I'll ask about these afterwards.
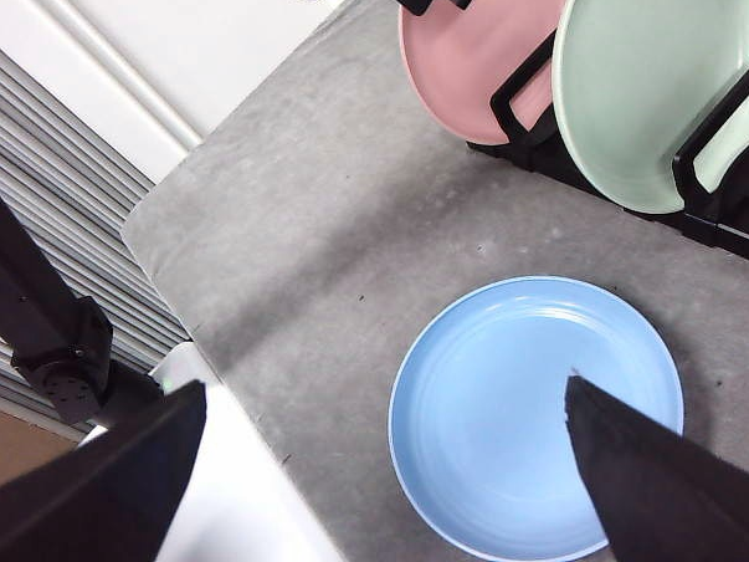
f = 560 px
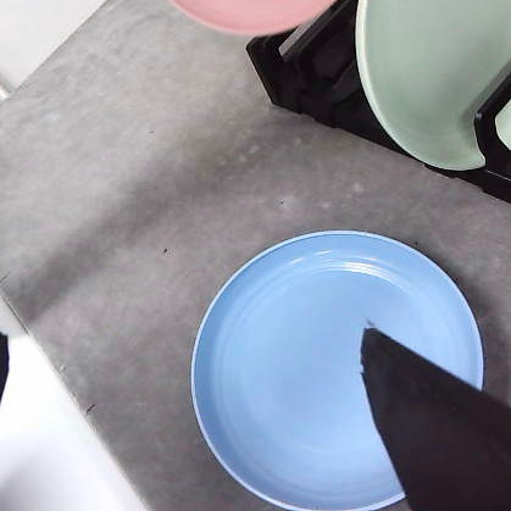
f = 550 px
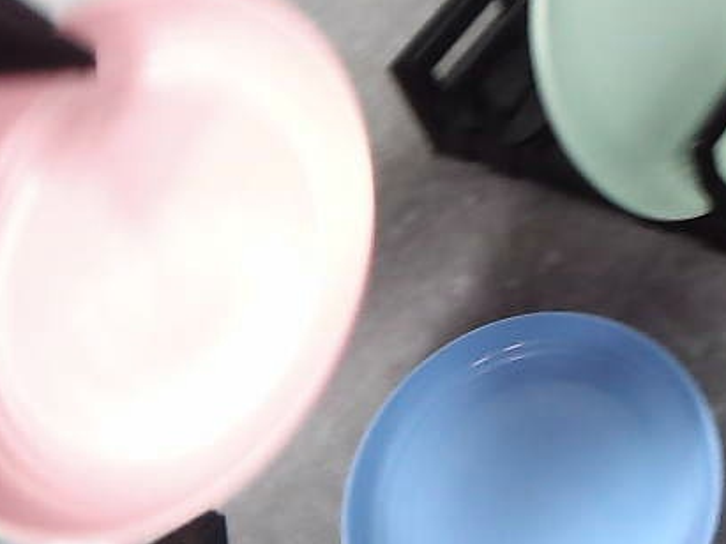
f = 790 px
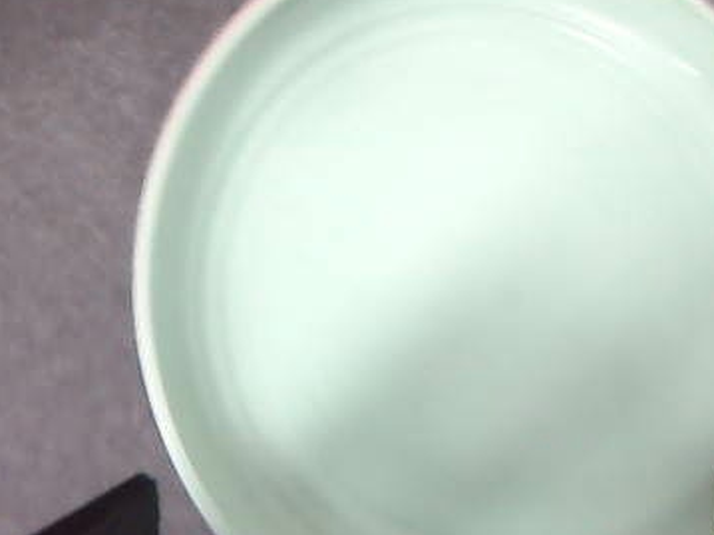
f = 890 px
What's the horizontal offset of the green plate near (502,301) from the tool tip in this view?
right: 1.8 centimeters
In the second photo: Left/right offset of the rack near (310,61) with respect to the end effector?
right: 11.5 centimeters
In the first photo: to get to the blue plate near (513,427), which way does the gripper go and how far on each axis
right: 8.8 centimeters, then down: 17.8 centimeters, then forward: 22.0 centimeters
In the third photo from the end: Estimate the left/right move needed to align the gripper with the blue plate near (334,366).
right: 10.5 centimeters
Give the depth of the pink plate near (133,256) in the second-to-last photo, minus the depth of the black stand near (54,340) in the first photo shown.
-16.9 centimeters
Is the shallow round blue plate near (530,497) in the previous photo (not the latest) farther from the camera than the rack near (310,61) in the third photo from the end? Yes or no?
no
